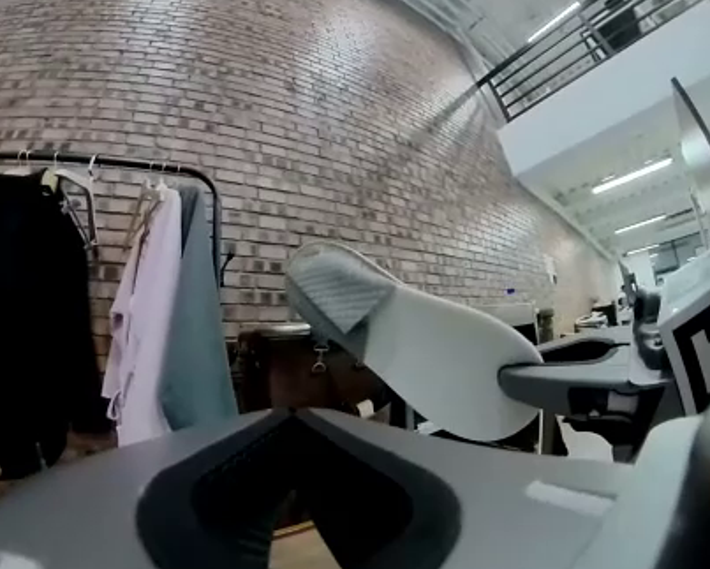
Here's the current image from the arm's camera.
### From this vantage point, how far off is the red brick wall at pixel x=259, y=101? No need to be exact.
43 in

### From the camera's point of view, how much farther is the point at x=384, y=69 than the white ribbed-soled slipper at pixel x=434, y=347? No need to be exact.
64 in

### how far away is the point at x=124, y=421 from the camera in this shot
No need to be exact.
11 in

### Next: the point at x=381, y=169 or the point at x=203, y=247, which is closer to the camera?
the point at x=203, y=247

